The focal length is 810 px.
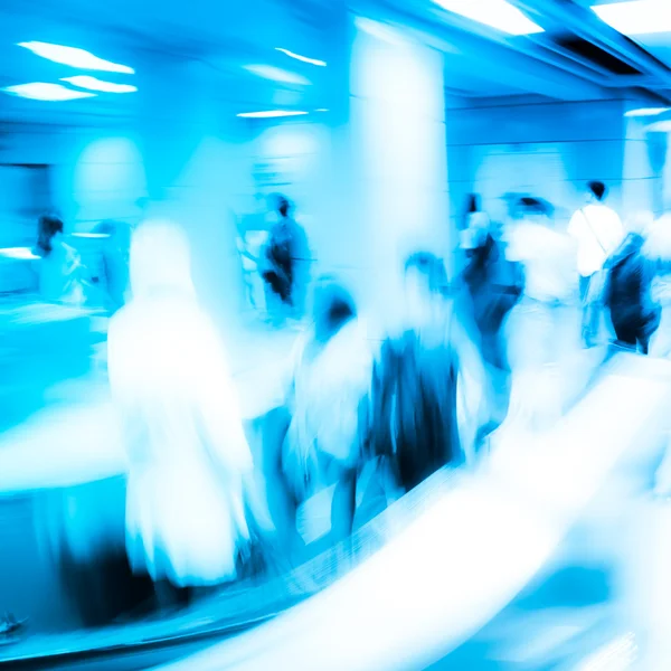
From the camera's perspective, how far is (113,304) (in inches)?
113

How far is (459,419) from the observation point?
4703 mm

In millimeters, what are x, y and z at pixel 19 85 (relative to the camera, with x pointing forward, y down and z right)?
(3197, -981, -1241)

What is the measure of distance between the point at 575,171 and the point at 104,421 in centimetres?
536

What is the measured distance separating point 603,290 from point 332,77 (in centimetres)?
337

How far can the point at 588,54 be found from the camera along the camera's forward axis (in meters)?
6.71

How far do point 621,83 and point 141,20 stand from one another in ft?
19.2

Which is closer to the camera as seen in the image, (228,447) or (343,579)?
(228,447)

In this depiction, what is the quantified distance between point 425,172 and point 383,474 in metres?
1.72

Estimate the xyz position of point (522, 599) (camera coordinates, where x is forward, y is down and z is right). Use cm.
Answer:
(330, 107, 76)

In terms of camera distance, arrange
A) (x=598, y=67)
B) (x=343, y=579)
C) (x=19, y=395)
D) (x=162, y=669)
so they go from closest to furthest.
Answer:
(x=162, y=669) < (x=343, y=579) < (x=19, y=395) < (x=598, y=67)

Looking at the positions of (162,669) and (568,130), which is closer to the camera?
(162,669)

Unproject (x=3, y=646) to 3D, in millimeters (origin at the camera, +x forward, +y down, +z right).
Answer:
(2816, 1077, -1147)

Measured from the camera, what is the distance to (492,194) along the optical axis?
567 cm

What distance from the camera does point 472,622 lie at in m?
3.19

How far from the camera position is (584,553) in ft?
12.0

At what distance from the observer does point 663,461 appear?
169 inches

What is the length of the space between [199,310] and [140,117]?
6.07ft

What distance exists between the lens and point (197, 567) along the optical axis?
3.05 meters

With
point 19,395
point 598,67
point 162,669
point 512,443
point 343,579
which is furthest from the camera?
point 598,67

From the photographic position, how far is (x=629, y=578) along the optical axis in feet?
11.1

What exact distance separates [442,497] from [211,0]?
272 cm

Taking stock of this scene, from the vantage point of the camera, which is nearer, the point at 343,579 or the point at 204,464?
the point at 204,464
